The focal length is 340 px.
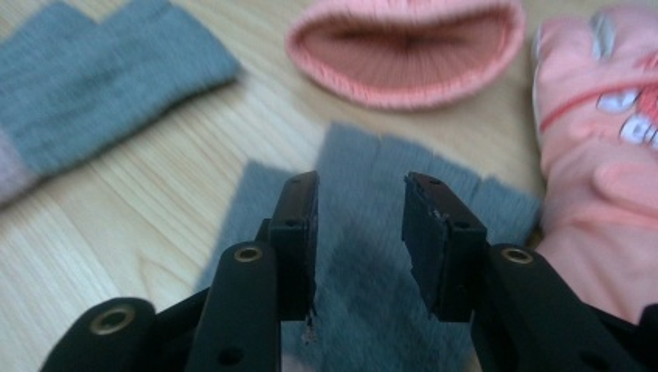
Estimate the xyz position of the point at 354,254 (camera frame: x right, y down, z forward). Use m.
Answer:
(0.011, 0.028, 0.136)

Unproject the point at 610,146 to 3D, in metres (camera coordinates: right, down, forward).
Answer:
(0.100, -0.014, 0.119)

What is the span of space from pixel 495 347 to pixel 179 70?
0.170 m

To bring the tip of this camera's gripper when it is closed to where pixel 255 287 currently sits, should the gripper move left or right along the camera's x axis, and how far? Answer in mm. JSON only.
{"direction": "left", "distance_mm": 22}

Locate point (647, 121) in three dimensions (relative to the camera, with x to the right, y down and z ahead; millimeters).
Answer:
(117, -23, 122)

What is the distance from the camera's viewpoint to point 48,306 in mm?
126

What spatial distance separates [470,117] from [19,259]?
0.209m

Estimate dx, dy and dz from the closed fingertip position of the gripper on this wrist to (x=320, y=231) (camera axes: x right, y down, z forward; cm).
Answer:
(-1.2, 1.2, 2.7)

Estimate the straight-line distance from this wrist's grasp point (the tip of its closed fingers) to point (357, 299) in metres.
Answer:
0.040

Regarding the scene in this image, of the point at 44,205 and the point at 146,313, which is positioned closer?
the point at 146,313

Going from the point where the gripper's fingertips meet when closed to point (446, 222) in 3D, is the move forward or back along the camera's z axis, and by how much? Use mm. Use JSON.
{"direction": "back", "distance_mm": 39}

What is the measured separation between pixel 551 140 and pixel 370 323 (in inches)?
4.15

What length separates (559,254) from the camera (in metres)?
0.102

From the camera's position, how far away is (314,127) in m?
0.165

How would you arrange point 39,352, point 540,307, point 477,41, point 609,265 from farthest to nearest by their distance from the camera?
point 477,41 > point 39,352 > point 609,265 > point 540,307

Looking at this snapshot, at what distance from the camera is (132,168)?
0.153 metres

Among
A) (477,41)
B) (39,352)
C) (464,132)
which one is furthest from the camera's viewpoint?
(464,132)

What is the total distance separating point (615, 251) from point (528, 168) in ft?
0.229

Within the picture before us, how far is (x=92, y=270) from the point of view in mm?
132

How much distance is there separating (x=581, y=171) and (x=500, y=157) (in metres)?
0.042

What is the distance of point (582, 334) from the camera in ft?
0.157

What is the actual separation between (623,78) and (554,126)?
0.029 m

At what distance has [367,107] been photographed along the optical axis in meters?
0.171

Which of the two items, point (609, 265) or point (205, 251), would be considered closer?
point (609, 265)

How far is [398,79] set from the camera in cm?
15.8

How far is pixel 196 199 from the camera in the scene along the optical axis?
147 millimetres

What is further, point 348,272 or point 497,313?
point 348,272
